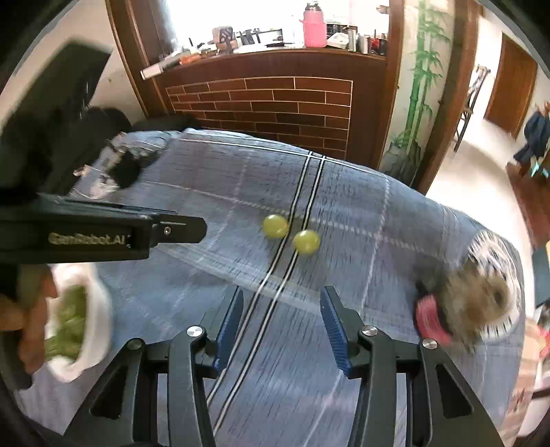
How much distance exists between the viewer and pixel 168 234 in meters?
0.13

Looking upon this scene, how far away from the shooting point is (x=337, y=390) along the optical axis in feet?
0.41

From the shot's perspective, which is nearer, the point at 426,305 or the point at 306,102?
the point at 426,305

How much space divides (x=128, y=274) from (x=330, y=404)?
24.2cm

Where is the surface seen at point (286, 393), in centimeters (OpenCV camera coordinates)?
(0.5, 12.0, 13.0)

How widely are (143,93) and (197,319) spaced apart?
154.8cm

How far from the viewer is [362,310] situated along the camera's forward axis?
159mm

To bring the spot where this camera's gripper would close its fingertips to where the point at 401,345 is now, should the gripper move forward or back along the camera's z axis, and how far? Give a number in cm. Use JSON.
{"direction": "back", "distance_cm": 6.0}

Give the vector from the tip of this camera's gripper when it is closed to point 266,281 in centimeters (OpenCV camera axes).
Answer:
(-1.2, 0.3, 5.2)

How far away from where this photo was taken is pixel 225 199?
0.23 metres

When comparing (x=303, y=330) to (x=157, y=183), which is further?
(x=157, y=183)

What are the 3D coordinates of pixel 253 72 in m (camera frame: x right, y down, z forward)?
(-0.100, -0.620, 0.620)

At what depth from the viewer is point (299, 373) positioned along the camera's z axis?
0.453 feet

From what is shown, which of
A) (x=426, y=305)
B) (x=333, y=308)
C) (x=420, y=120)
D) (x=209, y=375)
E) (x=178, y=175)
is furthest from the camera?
(x=420, y=120)

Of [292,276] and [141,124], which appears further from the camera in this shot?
[141,124]

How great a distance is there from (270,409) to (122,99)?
1.78 meters

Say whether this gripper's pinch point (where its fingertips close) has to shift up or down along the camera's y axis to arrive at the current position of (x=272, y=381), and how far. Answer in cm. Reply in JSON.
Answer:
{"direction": "down", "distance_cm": 7.6}

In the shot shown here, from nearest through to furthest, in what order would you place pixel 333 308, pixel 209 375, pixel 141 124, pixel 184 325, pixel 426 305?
1. pixel 209 375
2. pixel 333 308
3. pixel 426 305
4. pixel 184 325
5. pixel 141 124

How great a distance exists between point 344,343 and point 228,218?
0.592 feet

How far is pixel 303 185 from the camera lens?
211mm

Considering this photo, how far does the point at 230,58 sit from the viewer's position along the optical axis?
585 mm

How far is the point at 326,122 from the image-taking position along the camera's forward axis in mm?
730

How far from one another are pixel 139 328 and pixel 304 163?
0.24 m

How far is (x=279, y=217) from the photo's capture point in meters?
0.20

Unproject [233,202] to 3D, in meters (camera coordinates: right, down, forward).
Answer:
(-0.052, -0.038, 0.231)

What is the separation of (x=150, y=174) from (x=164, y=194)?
0.07 m

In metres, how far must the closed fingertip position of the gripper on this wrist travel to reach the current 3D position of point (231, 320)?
0.05
